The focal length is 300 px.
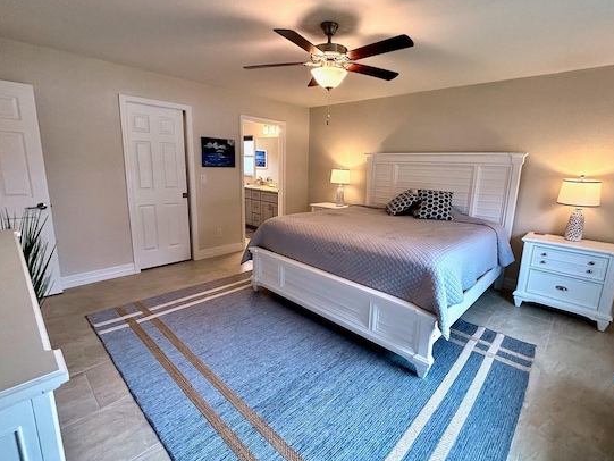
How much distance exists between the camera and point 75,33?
2.49 m

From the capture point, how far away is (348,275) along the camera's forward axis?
2315 millimetres

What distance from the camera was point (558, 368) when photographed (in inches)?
79.8

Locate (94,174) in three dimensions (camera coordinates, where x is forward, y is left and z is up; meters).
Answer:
(3.34, 2.25, 0.61)

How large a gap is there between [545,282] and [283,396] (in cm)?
263

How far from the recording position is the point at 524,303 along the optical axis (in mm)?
2988

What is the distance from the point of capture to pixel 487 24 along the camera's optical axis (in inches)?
77.1

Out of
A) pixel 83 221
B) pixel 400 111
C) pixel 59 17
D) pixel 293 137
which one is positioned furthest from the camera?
pixel 293 137

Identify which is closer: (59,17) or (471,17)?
(471,17)

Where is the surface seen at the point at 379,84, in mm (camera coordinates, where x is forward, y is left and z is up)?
(3507, -879, 1740)

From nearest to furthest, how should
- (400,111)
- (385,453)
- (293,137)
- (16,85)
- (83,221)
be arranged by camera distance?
(385,453)
(16,85)
(83,221)
(400,111)
(293,137)

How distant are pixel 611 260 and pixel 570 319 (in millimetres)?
654

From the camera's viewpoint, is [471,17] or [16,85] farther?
[16,85]

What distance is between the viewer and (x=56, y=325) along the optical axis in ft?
8.49

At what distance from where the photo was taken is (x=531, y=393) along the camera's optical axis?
1.81 metres

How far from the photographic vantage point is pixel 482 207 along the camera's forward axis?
3366mm

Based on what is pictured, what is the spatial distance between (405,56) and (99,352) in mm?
3396

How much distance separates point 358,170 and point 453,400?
3.52 metres

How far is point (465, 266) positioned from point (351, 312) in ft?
3.04

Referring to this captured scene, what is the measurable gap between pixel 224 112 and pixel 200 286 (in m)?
2.37

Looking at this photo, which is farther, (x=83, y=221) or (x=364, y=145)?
(x=364, y=145)

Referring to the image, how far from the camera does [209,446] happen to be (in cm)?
152

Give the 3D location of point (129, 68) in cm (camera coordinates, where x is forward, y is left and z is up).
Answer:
(336, 192, 177)
